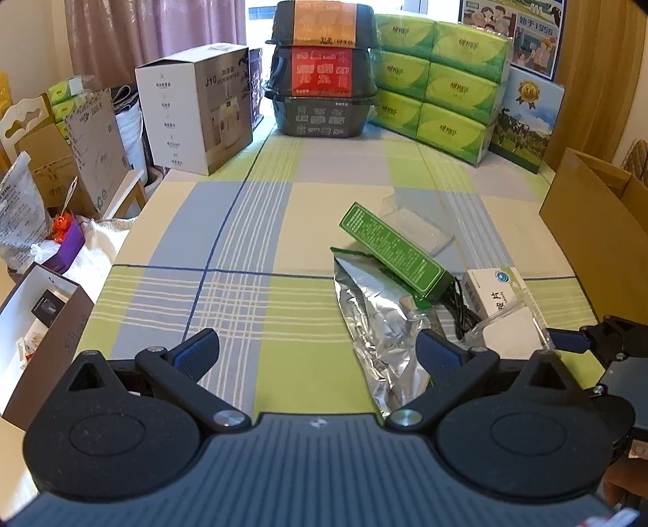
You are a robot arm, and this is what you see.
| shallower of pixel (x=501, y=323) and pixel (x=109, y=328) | pixel (x=501, y=323) |
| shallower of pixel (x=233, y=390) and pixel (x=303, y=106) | pixel (x=233, y=390) |
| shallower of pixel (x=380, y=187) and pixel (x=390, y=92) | pixel (x=380, y=187) |
